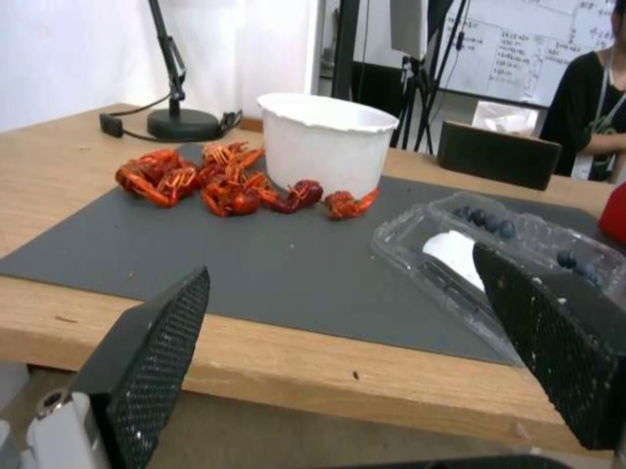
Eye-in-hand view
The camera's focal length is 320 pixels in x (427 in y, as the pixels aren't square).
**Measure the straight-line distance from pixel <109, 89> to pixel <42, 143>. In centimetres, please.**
Estimated: 33.2 centimetres.

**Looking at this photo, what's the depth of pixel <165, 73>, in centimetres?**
Looks like 78.5 centimetres.

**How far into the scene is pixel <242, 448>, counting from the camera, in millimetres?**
It's 1015 millimetres away.

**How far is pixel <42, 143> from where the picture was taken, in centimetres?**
Around 52.3 centimetres.

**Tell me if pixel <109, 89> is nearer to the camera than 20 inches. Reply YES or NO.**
NO.

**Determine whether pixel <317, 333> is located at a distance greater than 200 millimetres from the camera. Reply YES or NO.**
YES.

